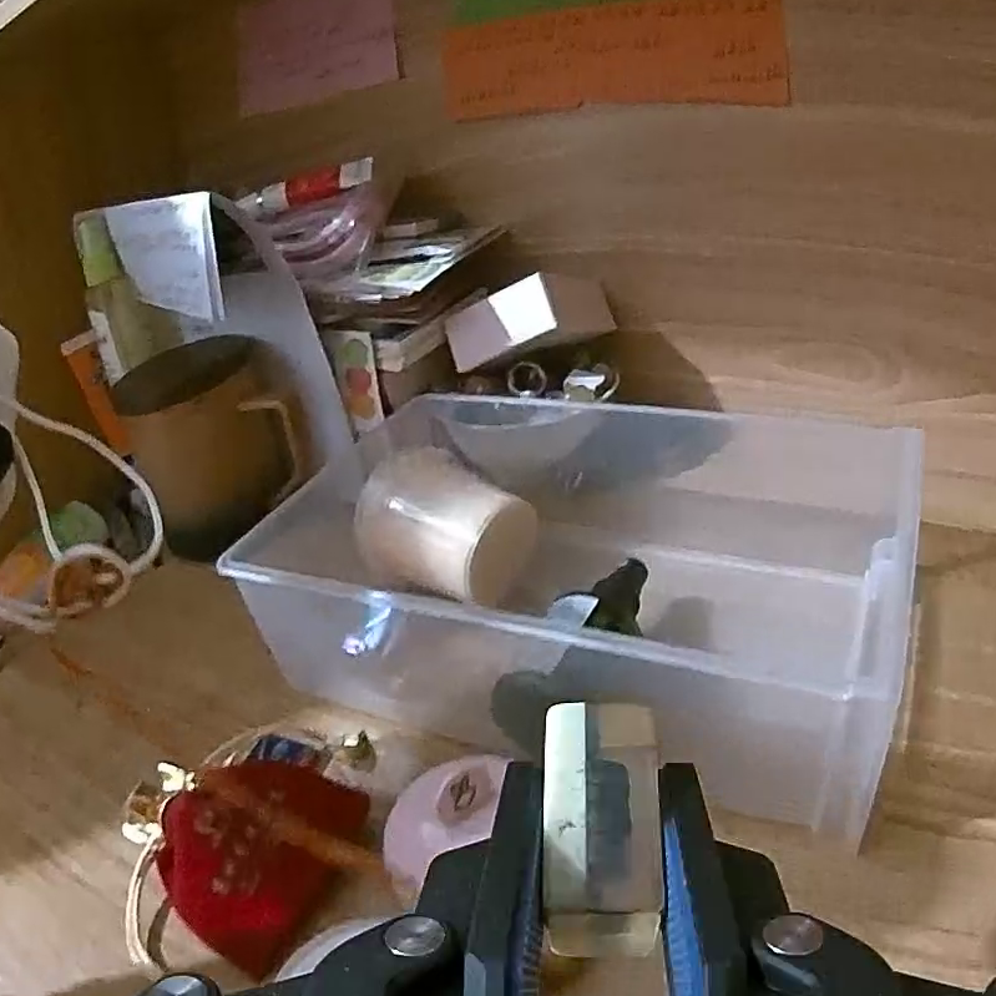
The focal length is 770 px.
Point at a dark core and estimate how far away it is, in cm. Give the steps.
Location: (592, 832)
Endpoints: (542, 830), (660, 830)
Span in the image = 660 − 542 = 118 px
Actual span ≈ 1.6 cm
Distance from the camera = focal length × actual span ÷ span in the image = 770 × 1.6 ÷ 118 = 10.4 cm
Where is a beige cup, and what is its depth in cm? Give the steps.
Location: (443, 520)
Endpoints: (365, 481), (518, 582)
Span in the image = √((518 − 365)² + (582 − 481)²) = 183 px
Actual span ≈ 8.5 cm
Distance from the camera = focal length × actual span ÷ span in the image = 770 × 8.5 ÷ 183 = 35.8 cm
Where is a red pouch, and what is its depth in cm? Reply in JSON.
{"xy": [256, 857], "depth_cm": 23.5}
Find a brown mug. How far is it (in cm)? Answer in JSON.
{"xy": [206, 445], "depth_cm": 38.1}
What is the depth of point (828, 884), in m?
0.23
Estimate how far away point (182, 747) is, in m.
0.31
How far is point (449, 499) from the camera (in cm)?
33.2
